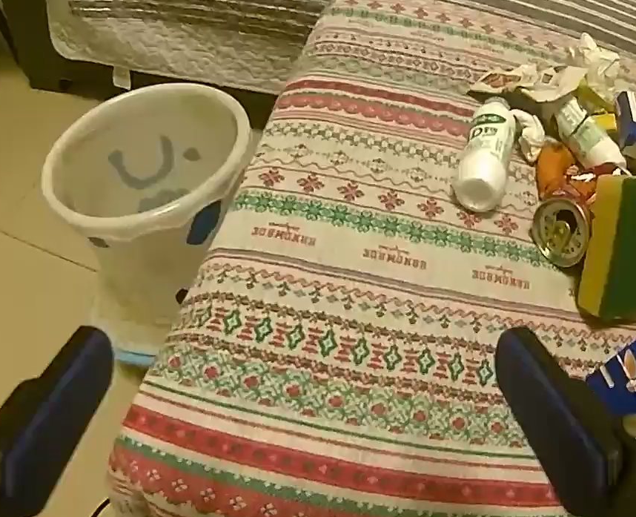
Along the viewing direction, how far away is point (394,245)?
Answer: 28.6 cm.
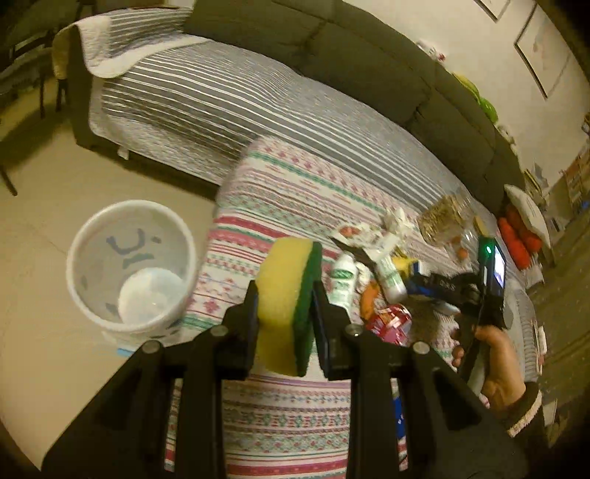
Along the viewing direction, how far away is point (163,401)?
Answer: 4.9 cm.
